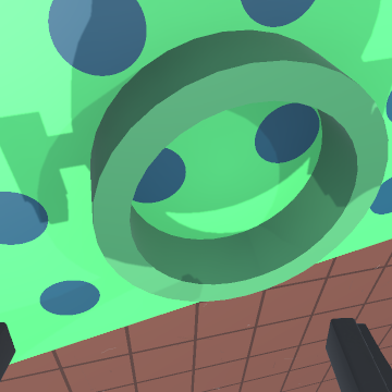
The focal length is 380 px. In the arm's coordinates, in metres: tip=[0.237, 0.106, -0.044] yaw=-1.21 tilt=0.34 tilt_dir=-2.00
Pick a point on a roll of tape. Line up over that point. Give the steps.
Roll of tape: pixel (198, 95)
Going straight down, the gripper lands at: (142, 204)
Gap right in the image ~ 0.017 m
Gap up in the image ~ 0.053 m
Image right, in the arm's axes = (cos(yaw), sin(yaw)) = (cos(-1.21), sin(-1.21)) = (0.353, -0.936)
Image up, in the arm's axes = (-sin(yaw), cos(yaw)) = (0.936, 0.353)
Move = gap right * image right + gap up * image up = 0.017 * (0.353, -0.936) + 0.053 * (0.936, 0.353) = (0.056, 0.003) m
New position = tip + move = (0.237, 0.106) + (0.056, 0.003) = (0.293, 0.109) m
Distance to move = sqrt(0.056**2 + 0.003**2) = 0.056 m
Lined up before the move (within 0.02 m)? 0.056 >= 0.02, so no
